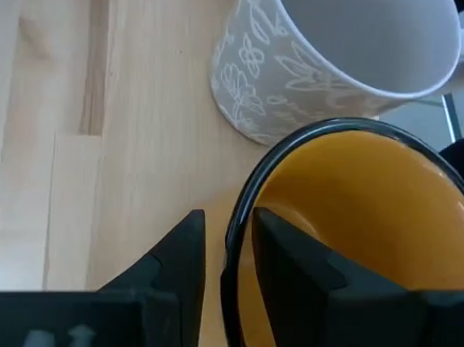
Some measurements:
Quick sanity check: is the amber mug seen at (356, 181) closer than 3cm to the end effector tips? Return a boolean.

false

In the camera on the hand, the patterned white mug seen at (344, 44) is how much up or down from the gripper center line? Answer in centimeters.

up: 5.3cm

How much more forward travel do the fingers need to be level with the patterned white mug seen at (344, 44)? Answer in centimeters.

10.8cm

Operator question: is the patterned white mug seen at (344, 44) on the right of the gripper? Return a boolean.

true

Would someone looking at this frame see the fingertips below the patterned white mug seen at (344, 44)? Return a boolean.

true

